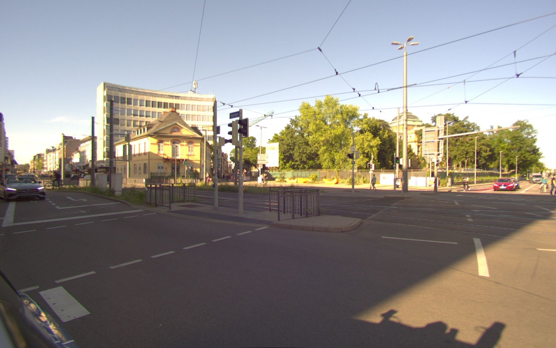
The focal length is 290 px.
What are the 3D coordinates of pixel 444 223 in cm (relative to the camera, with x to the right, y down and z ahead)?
(513, 146, 867)

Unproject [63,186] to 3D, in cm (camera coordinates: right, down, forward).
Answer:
(-1954, 121, 2684)

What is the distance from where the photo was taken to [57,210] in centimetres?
1098

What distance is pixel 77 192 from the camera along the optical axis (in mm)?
20639

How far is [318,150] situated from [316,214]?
65.3 meters

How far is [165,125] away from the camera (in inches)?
2197

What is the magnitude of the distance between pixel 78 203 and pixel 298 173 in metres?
55.5

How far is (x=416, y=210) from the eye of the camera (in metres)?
11.8

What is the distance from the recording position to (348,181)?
163ft

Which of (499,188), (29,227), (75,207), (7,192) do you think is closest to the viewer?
(29,227)

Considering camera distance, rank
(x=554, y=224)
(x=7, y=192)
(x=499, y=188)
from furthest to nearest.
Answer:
(x=499, y=188)
(x=7, y=192)
(x=554, y=224)

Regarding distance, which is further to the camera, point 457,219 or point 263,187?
point 263,187

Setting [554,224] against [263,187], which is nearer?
[554,224]

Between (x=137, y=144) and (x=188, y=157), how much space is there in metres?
11.8

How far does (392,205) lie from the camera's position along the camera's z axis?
43.9 ft

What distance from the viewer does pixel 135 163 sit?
201 ft

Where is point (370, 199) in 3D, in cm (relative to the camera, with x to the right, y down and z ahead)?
(567, 149, 1684)

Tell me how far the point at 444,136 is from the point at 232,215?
82.5 ft

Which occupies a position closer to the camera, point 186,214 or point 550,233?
point 550,233

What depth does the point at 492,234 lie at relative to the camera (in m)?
7.04

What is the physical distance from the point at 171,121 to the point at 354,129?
4432 cm

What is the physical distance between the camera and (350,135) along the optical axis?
75886mm

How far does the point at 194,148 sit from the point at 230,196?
43.0 meters
